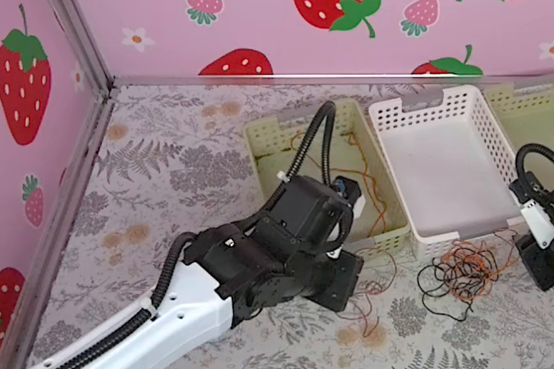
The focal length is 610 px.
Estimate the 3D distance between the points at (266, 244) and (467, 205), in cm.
58.1
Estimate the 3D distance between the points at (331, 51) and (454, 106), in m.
0.272
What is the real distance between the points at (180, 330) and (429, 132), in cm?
72.6
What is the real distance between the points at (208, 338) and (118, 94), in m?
0.832
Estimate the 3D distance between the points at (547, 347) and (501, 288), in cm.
10.9
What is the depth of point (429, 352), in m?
0.885
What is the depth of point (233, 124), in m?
1.163
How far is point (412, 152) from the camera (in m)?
1.119
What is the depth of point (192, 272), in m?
0.530
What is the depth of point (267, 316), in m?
0.922
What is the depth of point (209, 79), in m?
1.256
